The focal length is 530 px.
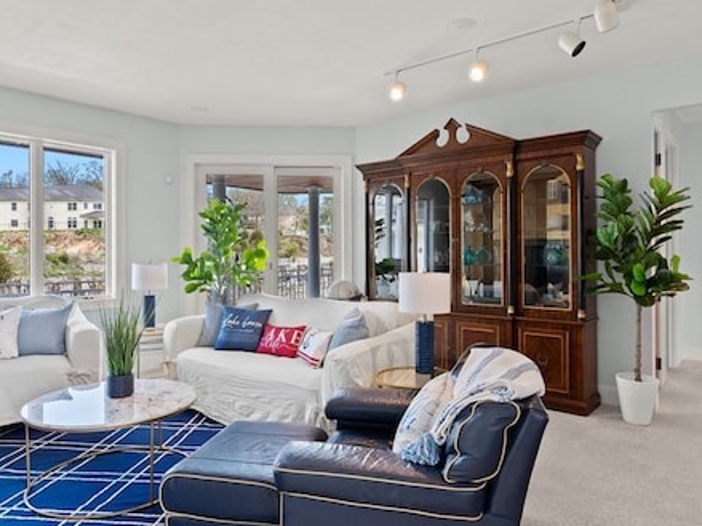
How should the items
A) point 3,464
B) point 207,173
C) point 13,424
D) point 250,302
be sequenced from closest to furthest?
point 3,464, point 13,424, point 250,302, point 207,173

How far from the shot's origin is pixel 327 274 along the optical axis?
6012 mm

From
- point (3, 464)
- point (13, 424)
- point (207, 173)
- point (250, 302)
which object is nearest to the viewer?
point (3, 464)

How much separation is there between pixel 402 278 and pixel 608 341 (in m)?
2.26

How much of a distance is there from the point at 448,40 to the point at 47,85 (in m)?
3.31

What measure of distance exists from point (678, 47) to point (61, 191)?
5283 mm

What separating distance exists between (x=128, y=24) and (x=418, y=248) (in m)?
2.94

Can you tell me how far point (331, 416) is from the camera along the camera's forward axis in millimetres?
2501

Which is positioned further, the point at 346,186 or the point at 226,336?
the point at 346,186

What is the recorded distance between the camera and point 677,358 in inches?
226

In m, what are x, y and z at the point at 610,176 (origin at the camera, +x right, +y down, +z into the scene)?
(1.93, -0.64, 3.97)

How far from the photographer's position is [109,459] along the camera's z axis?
10.2 feet

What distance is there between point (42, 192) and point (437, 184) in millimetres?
3638

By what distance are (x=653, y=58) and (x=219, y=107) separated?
3.69 metres

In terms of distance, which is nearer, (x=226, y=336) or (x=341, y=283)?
(x=226, y=336)

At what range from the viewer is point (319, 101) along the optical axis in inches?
194

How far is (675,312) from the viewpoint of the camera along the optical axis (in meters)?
5.85

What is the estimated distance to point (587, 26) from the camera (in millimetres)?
3329

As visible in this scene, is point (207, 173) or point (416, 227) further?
point (207, 173)

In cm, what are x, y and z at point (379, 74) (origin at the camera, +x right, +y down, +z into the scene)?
(23, -150, 421)

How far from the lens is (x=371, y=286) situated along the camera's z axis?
5.46 metres

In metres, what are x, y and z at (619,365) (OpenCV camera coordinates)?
(2.14, 0.82, 4.23)

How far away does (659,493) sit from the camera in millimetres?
2700
